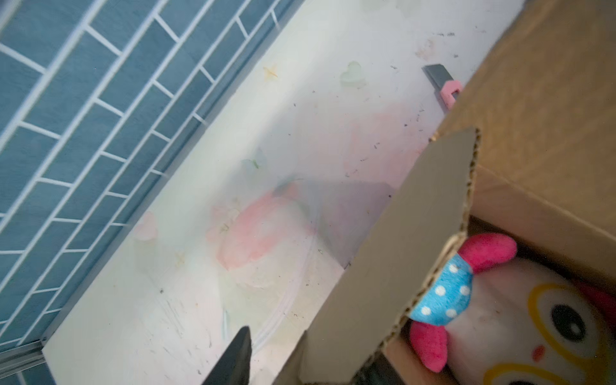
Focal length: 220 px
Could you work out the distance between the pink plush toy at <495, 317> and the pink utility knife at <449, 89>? I'd say 25.8 cm.
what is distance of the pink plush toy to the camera Roughly 17.4 cm.
